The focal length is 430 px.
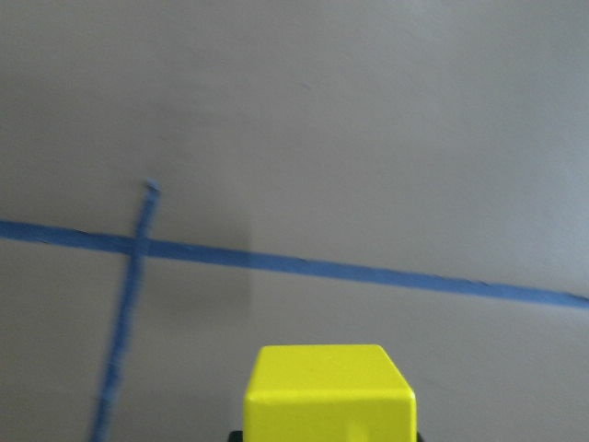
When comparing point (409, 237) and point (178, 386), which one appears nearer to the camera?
point (178, 386)

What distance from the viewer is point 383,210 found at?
268mm

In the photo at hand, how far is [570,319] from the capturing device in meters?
0.293

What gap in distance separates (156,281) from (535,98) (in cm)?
27.5

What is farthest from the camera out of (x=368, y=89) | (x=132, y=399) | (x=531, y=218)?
(x=531, y=218)

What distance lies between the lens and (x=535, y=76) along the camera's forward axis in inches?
11.58

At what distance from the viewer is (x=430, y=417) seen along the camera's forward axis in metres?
0.270

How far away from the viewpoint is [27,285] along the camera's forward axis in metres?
0.227

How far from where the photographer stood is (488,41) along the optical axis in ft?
0.943

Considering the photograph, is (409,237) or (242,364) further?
(409,237)

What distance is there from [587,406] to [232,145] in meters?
0.298

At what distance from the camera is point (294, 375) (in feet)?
0.474

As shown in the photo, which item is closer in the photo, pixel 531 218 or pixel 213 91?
pixel 213 91

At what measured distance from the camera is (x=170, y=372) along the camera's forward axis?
0.240m

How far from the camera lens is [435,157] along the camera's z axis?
27.7 cm

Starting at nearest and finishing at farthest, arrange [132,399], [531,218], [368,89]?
[132,399]
[368,89]
[531,218]

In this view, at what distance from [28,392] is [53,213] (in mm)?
96

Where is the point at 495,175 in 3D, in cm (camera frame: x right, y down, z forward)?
(13.4, -3.2, 28.5)

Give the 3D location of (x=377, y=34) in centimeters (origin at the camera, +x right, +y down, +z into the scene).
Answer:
(5.3, -12.0, 27.2)

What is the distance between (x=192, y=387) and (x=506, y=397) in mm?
202

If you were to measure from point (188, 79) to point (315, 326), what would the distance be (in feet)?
0.534

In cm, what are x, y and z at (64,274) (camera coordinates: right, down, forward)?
(-12.4, 2.8, 23.1)

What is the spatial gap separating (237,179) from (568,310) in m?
0.241
